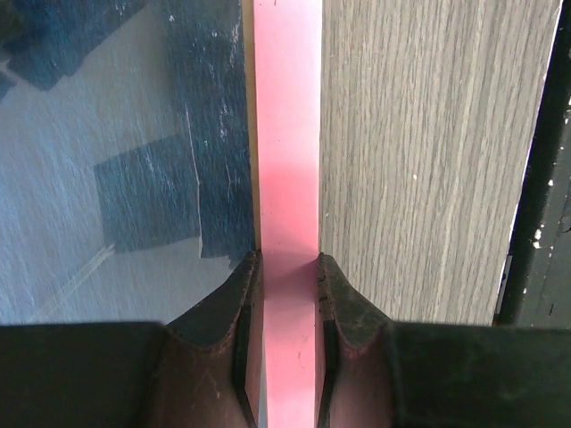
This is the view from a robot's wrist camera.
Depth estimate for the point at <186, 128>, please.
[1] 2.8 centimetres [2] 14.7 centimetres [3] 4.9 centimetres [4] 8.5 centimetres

2

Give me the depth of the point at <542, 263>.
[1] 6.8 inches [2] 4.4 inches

1

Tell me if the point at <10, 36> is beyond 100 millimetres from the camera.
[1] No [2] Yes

2

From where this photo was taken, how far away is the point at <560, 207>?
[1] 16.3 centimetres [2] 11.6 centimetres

1

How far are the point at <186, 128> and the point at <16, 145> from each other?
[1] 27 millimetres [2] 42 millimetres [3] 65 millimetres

3

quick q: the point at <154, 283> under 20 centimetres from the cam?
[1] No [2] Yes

2

